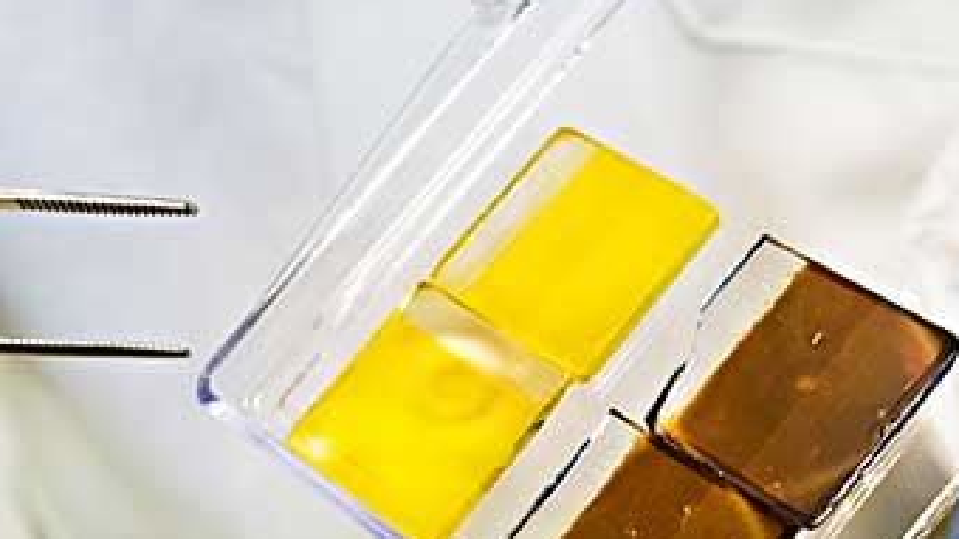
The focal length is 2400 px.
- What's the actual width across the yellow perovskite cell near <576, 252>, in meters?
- 0.023 meters
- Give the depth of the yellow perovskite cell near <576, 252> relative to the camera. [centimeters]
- 27.1 centimeters
